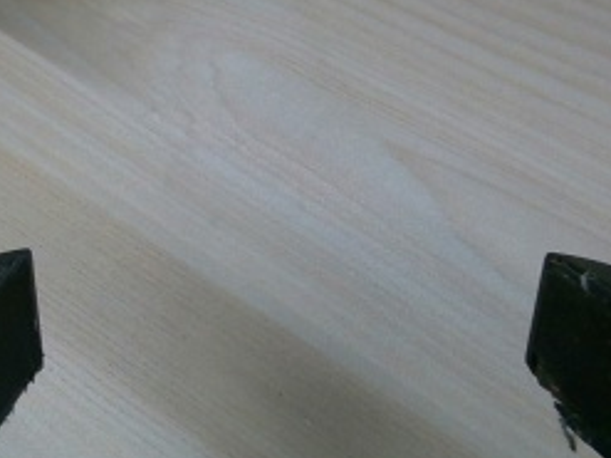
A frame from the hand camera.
Check which of point 594,313 and point 122,298 is farther from the camera.
Answer:
Point 122,298.
Length of the straight line joining point 25,221 and point 594,313?
Answer:
About 0.159 m.
What's the distance from my viewpoint to point 25,221?
Answer:
About 0.168 m.
Need depth of point 478,454 from the camera.
Answer:
About 0.156 m.
please estimate depth for point 223,196
Answer:
About 0.175 m.
Give me the range from the camera to point 102,409.
Answer:
About 0.152 m.
What's the camera depth reading for point 260,191?
Answer:
About 0.176 m.
need distance point 260,191 to point 478,454
Answer:
About 0.100 m.
